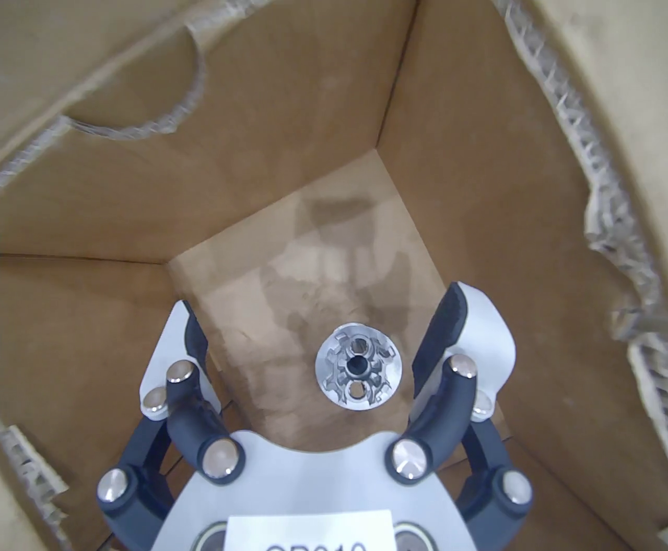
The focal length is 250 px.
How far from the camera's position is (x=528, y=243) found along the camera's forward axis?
0.357 ft

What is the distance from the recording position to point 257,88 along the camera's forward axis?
103mm

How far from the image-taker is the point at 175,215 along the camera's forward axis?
16.2 cm

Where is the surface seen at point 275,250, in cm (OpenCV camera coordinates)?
(-5.3, -1.9, 22.7)

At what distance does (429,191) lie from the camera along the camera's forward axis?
172 mm

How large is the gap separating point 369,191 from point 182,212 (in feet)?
0.485

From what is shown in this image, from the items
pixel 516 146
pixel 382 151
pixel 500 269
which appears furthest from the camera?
pixel 382 151

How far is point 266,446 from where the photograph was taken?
2.39 inches

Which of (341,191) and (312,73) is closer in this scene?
(312,73)

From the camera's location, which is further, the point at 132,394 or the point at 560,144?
the point at 132,394

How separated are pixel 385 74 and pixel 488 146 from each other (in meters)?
0.072

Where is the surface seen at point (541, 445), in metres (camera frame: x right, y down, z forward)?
(0.146, 0.120, 0.170)

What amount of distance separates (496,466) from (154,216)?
0.198 meters

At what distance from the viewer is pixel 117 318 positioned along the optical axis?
0.512ft

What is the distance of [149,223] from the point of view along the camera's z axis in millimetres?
153

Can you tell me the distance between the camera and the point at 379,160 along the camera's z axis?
0.730 feet

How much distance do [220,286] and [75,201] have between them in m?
0.132

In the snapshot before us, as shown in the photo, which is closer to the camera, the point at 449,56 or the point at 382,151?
the point at 449,56

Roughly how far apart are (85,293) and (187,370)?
0.120 metres

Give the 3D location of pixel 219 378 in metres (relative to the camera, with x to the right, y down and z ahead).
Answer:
(-0.103, 0.095, 0.224)

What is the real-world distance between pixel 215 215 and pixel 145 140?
95 millimetres

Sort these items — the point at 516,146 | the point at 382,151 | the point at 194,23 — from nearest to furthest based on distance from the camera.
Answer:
the point at 194,23 → the point at 516,146 → the point at 382,151

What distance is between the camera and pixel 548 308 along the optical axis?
0.114 meters
